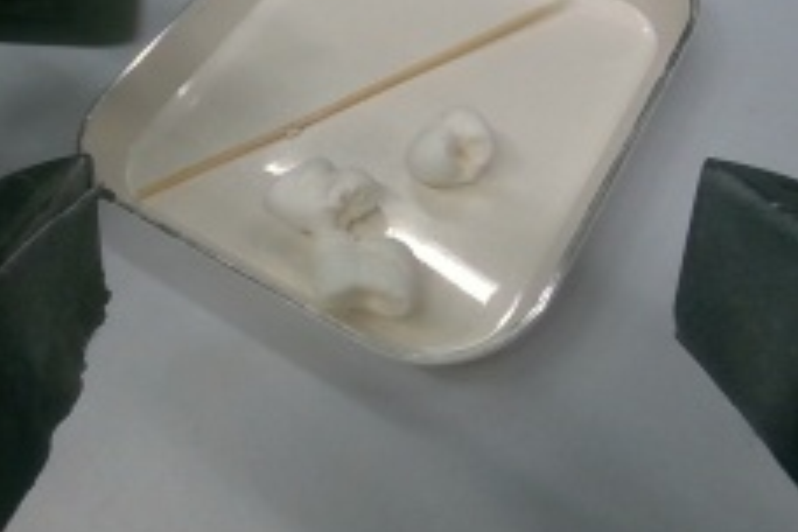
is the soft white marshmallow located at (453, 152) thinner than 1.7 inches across Yes
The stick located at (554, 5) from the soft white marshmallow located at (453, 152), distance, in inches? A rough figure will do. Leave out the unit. 3
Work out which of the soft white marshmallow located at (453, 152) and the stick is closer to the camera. soft white marshmallow
